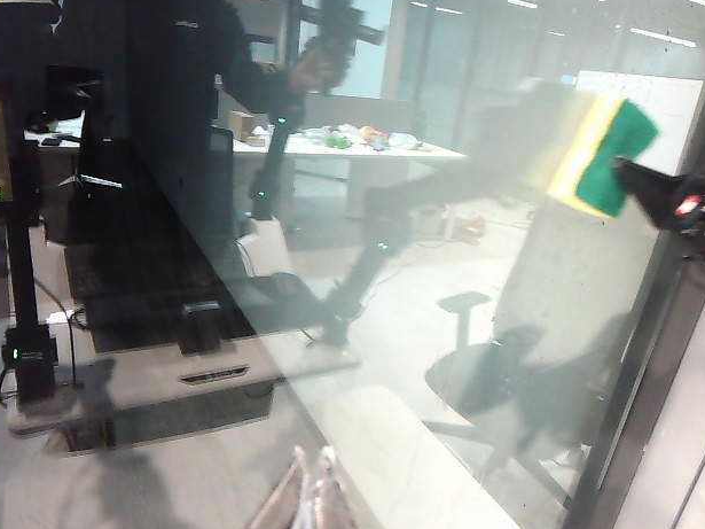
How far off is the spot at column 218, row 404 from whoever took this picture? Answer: 106.5cm
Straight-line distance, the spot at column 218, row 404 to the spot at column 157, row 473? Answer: 20.0cm
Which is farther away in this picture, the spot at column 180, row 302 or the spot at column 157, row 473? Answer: the spot at column 180, row 302
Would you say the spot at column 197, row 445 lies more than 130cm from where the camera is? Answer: nope
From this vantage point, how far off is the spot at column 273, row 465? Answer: 92.4cm
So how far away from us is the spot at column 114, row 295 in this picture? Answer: 125.8cm
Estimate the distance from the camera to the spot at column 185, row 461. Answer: 91.3cm
